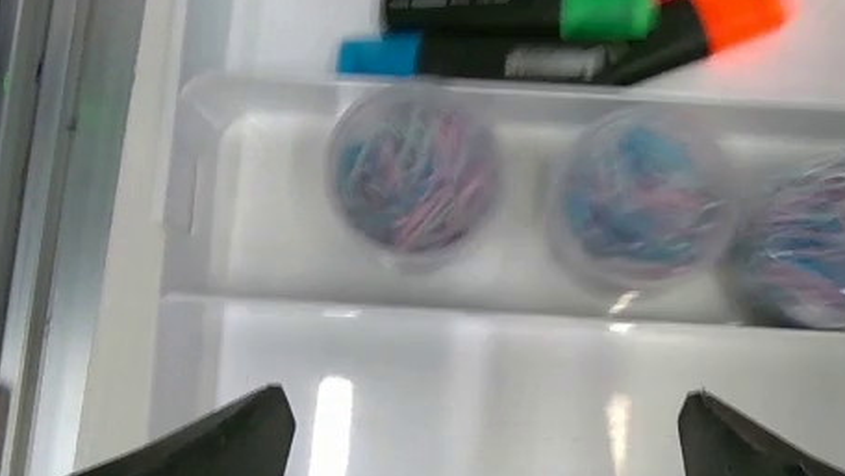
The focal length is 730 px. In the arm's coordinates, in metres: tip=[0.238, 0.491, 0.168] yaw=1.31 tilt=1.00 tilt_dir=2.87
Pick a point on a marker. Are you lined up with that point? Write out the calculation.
Marker: at (577, 2)
Spot straight below the gripper: (494, 407)
Error right in the image ~ 0.031 m
Error up in the image ~ 0.153 m
Image right, in the arm's axes = (cos(yaw), sin(yaw)) = (cos(1.31), sin(1.31)) = (0.258, 0.966)
Image up, in the arm's axes = (-sin(yaw), cos(yaw)) = (-0.966, 0.258)
Move = error right * image right + error up * image up = 0.031 * (0.258, 0.966) + 0.153 * (-0.966, 0.258) = (-0.140, 0.069) m
Goal = tip + move = (0.238, 0.491) + (-0.140, 0.069) = (0.098, 0.560) m
Length of the move = sqrt((-0.140)**2 + 0.069**2) = 0.156 m
Lined up (within 0.02 m)? 0.156 >= 0.02, so no
